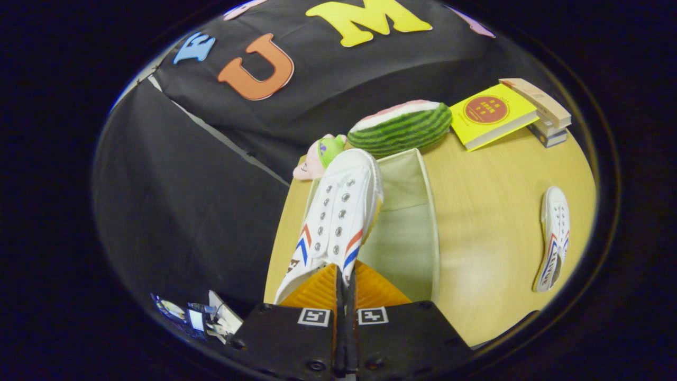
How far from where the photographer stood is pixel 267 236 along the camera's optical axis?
91.2 centimetres

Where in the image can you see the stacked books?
(547, 119)

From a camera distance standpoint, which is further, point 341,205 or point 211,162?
point 211,162

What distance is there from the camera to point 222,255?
662mm

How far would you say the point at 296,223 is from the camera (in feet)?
1.752

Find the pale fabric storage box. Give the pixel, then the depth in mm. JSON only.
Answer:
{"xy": [410, 233], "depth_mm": 324}

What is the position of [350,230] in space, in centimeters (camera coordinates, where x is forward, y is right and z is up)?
(13.6, 0.6, -3.6)

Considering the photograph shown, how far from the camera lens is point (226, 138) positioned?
79.3cm

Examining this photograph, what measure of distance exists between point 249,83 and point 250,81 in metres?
0.010

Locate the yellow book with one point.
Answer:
(492, 119)

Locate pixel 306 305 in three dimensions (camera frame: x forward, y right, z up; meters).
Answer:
(0.077, -0.022, -0.076)

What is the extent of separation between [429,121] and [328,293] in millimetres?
416

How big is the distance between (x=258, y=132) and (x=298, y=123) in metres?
0.243

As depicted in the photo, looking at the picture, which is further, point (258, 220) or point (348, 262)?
point (258, 220)

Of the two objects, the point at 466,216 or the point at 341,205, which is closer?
the point at 341,205

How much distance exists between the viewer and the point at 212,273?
0.580 m

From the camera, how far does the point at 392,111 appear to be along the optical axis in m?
0.358

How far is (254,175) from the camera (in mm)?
899

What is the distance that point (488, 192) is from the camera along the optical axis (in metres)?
0.265

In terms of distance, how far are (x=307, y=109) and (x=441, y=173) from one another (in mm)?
583
